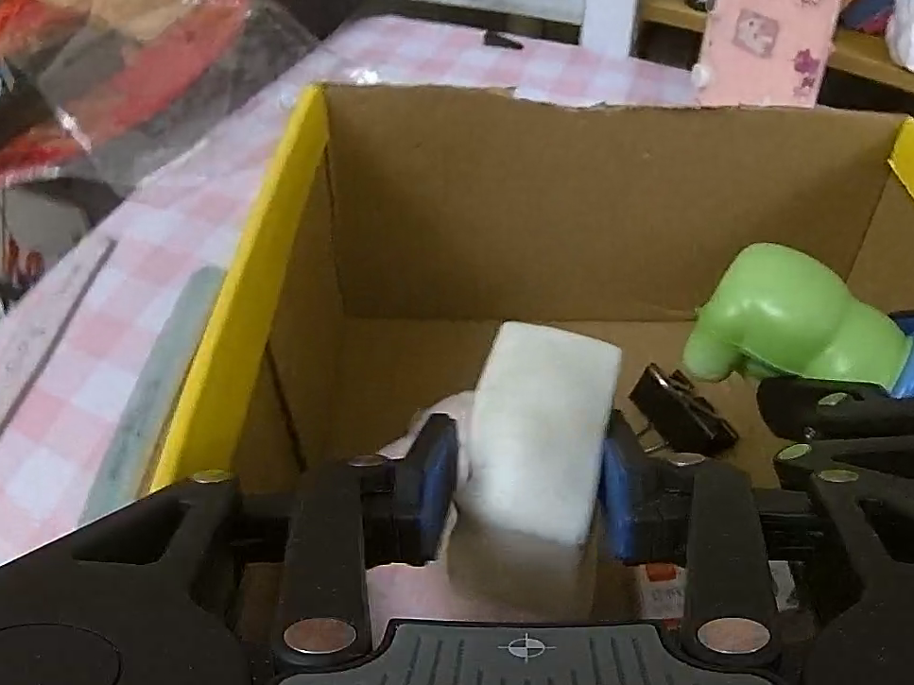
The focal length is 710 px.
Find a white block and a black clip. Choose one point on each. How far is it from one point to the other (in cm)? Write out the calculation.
White block: pixel (542, 430), depth ≈ 13.2 cm
Black clip: pixel (683, 411), depth ≈ 26.1 cm
Gap in the image plane ≈ 6.2 cm
Depth gap = 26.1 − 13.2 = 12.9 cm
Total distance = √(gap in the image plane² + depth gap²) = √(6.2² + 12.9²) = 14.3 cm
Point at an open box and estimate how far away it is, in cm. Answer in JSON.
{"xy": [296, 213], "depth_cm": 20.5}
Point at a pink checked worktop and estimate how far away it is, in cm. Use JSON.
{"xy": [95, 353], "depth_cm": 27.6}
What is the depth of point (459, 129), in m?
0.249
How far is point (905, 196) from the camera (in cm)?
25.3
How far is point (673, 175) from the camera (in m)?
0.264
